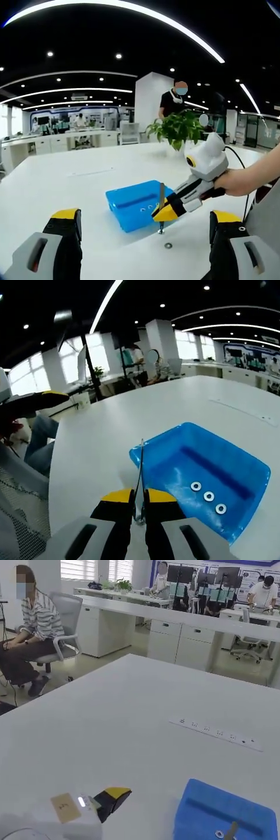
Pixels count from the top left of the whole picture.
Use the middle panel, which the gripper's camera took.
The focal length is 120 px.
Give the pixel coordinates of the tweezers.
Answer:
[140,466]

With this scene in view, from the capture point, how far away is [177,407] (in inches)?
16.28

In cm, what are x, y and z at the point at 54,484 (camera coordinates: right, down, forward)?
(-17.7, 12.8, 18.0)

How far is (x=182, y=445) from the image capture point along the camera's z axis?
0.213m

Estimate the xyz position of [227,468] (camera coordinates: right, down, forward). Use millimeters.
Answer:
(133, 70, 140)

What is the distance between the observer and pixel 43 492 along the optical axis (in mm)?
161

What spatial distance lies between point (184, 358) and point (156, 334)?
214.4cm

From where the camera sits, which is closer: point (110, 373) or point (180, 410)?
point (180, 410)

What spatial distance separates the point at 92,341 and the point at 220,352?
684.0cm

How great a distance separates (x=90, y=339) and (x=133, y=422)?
456.6cm

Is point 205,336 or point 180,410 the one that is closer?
point 180,410

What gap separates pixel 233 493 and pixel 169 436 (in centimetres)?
13.9

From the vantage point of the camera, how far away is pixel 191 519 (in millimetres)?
47

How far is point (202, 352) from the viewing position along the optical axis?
5.164m

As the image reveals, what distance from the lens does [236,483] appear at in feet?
0.396

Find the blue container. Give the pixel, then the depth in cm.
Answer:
[183,446], 21.4 cm

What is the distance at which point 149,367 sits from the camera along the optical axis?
147.98 inches

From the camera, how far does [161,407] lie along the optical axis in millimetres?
432

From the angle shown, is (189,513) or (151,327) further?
(151,327)
